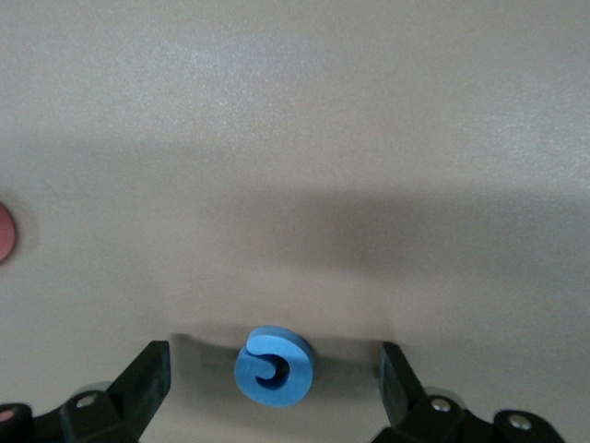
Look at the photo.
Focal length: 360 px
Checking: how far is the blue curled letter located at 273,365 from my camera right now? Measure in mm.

146

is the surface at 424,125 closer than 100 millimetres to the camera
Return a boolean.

False

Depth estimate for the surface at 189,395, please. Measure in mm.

157

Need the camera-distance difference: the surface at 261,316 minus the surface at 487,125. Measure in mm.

21

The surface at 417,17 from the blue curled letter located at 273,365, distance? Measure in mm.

141

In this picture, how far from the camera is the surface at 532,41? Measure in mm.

120

